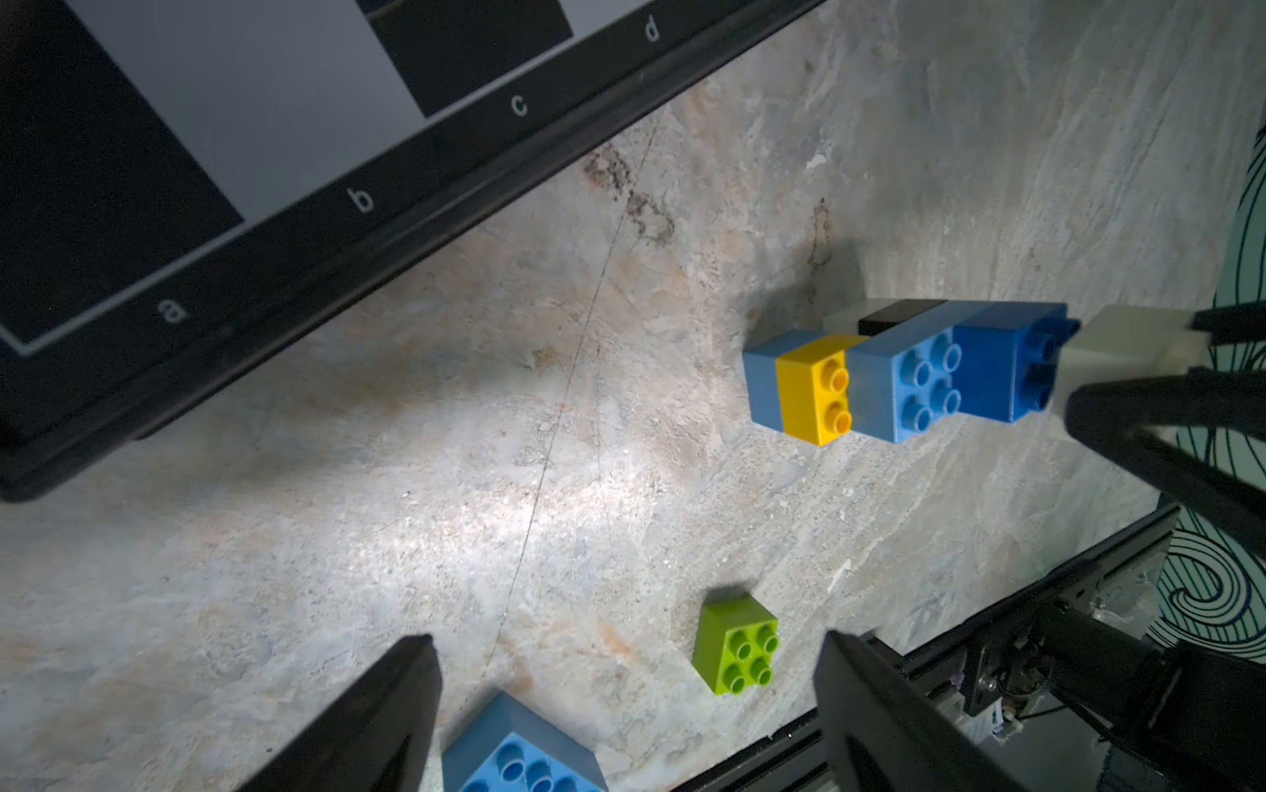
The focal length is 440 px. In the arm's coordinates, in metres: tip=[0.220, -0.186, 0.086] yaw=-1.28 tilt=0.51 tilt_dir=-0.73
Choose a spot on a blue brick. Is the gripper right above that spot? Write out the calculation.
Blue brick: pixel (758, 358)
Where the gripper would land: (533, 506)
Offset right in the picture ≈ 0.094 m
Offset up in the picture ≈ 0.047 m
Picture right, in the arm's axes = (cos(yaw), sin(yaw)) = (cos(-1.28), sin(-1.28)) = (0.287, -0.958)
Picture up, in the arm's axes = (-sin(yaw), cos(yaw)) = (0.958, 0.287)
Move = offset right * picture right + offset up * picture up = 0.094 * (0.287, -0.958) + 0.047 * (0.958, 0.287) = (0.072, -0.077) m
Target = tip + move = (0.220, -0.186) + (0.072, -0.077) = (0.292, -0.263) m
Distance to move = sqrt(0.072^2 + (-0.077)^2) = 0.105 m
Lined up (within 0.02 m)? 0.105 >= 0.02, so no
